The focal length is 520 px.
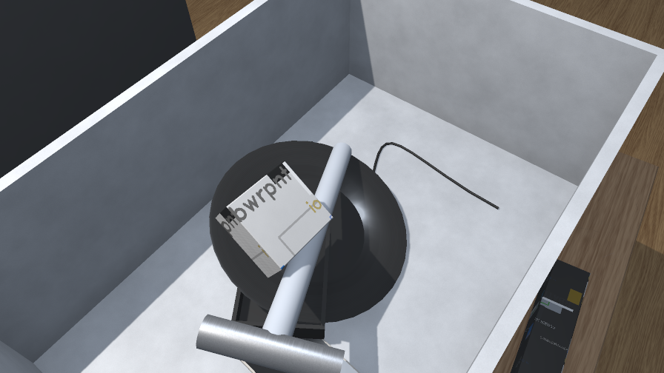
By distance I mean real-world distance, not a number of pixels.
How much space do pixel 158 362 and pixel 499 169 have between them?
1.603 feet

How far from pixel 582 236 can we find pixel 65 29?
0.821m

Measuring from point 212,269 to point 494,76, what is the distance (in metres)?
0.423

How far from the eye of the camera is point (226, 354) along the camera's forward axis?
39.3 centimetres

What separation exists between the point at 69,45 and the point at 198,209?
405 mm

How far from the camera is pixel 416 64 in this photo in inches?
28.52

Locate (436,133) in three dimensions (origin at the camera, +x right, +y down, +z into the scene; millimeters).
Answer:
(151, -76, 749)

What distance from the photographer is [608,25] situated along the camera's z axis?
2281 mm

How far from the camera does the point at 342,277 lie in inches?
23.48

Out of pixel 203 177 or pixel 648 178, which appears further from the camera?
pixel 648 178

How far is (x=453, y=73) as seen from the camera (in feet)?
2.275

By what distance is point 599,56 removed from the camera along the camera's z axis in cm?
55.3

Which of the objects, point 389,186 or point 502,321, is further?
point 389,186

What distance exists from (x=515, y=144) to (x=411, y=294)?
10.39 inches

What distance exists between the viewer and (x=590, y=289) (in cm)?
60.4

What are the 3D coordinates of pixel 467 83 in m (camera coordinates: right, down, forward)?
(0.180, -0.137, 0.689)

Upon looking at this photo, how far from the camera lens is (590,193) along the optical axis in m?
0.416

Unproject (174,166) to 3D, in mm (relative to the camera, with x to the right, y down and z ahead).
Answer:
(-179, -23, 590)

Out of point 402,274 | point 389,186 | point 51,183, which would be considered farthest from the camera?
point 389,186

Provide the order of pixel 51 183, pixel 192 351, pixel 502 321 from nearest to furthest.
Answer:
pixel 502 321 → pixel 51 183 → pixel 192 351

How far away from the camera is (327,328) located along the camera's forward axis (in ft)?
1.893

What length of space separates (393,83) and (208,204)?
32.5 cm

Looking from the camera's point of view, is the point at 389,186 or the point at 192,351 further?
the point at 389,186
